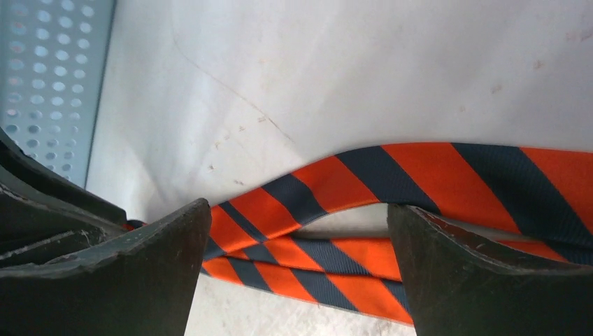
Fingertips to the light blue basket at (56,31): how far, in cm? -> 28.1
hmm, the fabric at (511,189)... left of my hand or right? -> right
